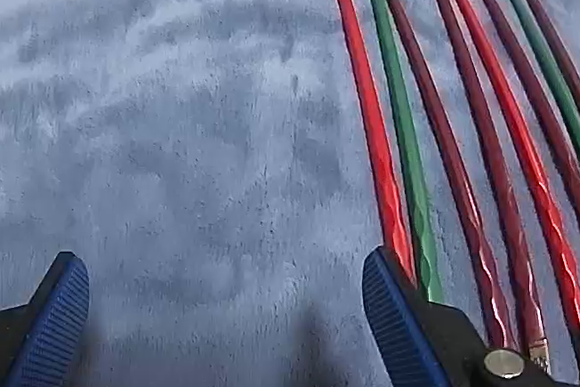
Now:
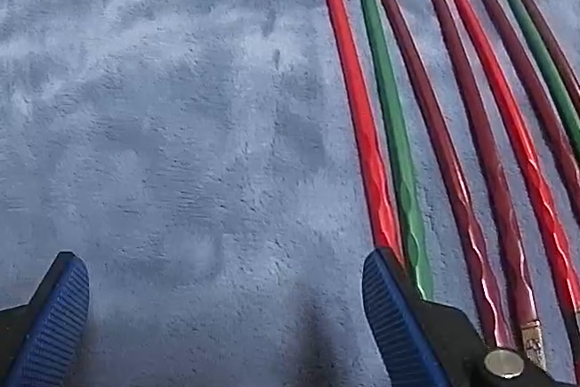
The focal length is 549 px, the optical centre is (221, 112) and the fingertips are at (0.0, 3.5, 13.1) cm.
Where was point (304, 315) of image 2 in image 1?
[319, 334]
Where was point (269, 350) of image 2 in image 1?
[286, 369]
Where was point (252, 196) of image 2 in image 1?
[270, 218]
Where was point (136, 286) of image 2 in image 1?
[156, 305]
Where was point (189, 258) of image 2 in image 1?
[209, 278]
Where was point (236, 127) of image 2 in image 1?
[255, 152]
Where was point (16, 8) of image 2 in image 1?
[39, 31]
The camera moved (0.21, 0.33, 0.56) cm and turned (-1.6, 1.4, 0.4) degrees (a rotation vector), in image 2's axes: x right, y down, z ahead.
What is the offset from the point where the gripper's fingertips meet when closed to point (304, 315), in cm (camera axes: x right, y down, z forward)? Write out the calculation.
Same point in image 1: (319, 334)
Lens distortion: too large to triangulate
Depth ≈ 15.7 cm
Right of the camera ≈ 2.5 cm
Down from the camera ≈ 6.1 cm
Offset = (right, down, depth) − fingertips = (2.5, 6.1, 15.7) − (0.0, 3.5, 13.1) = (2.5, 2.6, 2.6) cm
If I closed now, would that point be between the fingertips? no
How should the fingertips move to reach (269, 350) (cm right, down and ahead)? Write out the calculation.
Same point in image 1: (286, 369)
Lens distortion: too large to triangulate
Depth ≈ 15.1 cm
Right of the camera ≈ 1.4 cm
Down from the camera ≈ 7.0 cm
Offset = (right, down, depth) − fingertips = (1.4, 7.0, 15.1) − (0.0, 3.5, 13.1) = (1.4, 3.5, 2.0) cm
If I closed now, would that point be between the fingertips? no
